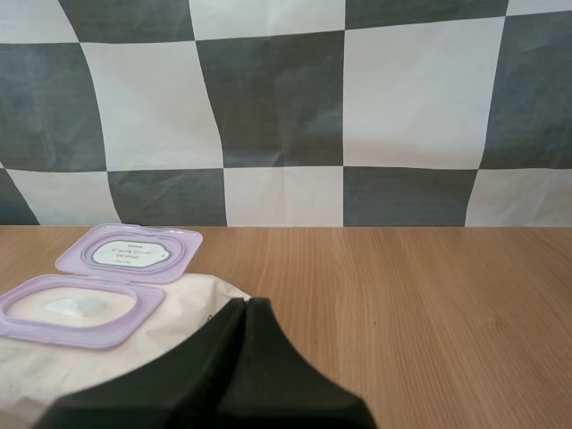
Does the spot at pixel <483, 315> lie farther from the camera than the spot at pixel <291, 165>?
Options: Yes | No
No
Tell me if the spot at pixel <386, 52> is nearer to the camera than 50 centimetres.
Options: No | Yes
Yes
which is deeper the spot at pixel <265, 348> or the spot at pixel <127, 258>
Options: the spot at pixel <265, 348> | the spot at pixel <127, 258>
the spot at pixel <127, 258>
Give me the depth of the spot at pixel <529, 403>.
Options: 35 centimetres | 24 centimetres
24 centimetres
